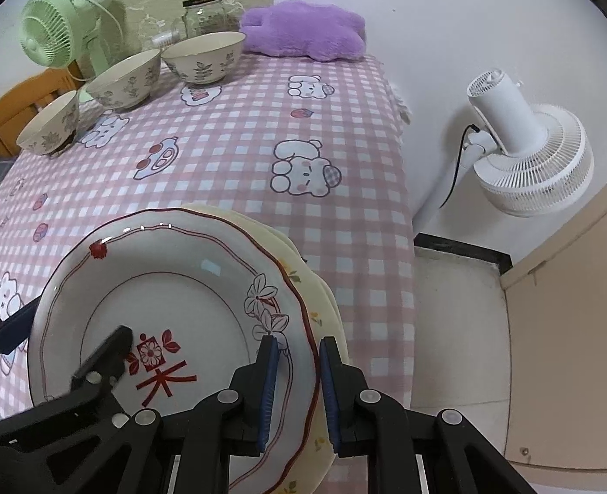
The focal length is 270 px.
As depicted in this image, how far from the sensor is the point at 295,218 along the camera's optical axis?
212 millimetres

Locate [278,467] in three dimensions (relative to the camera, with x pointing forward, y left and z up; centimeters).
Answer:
(8.2, 1.0, -8.8)

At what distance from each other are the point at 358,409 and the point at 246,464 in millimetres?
70

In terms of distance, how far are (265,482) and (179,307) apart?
3.78 inches

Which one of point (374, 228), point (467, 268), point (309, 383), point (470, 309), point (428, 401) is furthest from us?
point (467, 268)

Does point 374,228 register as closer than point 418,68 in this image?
Yes

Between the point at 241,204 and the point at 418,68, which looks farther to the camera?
the point at 418,68

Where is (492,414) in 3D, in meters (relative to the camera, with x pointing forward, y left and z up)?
(0.715, -0.770, -0.636)

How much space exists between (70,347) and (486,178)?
610 mm

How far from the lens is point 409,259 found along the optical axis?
0.199 m

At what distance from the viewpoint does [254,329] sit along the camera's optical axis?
0.396ft

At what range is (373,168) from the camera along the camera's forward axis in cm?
24.6

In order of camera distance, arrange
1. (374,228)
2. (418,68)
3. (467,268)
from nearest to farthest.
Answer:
(374,228)
(418,68)
(467,268)

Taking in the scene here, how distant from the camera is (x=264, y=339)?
0.103 metres

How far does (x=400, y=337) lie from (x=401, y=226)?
0.092m

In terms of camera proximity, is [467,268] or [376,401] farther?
[467,268]

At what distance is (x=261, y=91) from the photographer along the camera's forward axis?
12.48 inches

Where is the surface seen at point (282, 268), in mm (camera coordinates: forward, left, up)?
(120, 9, -10)

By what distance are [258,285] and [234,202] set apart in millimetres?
118

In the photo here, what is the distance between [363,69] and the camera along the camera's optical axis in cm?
37.6

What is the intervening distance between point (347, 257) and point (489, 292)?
1.124 metres

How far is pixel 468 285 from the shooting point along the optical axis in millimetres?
985

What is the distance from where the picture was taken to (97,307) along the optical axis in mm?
119
